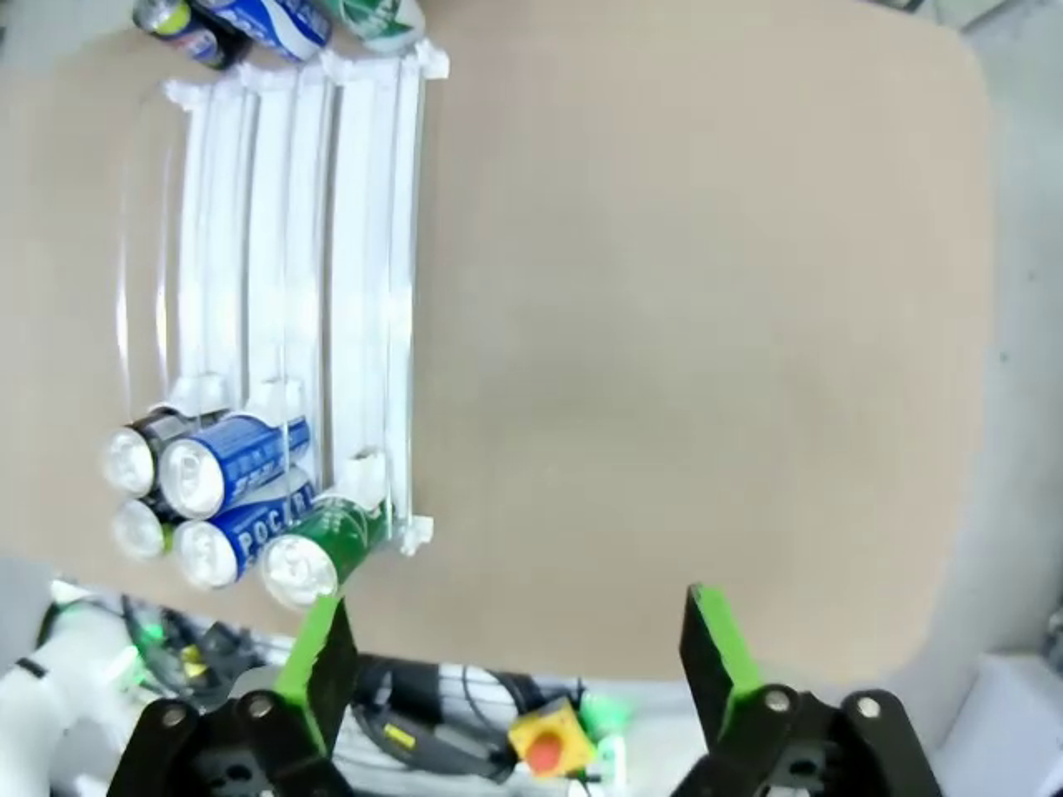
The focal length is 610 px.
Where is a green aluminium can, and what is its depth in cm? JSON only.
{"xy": [308, 563], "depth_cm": 33.8}
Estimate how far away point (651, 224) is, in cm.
41.9
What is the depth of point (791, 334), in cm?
42.6
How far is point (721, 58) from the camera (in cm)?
38.8
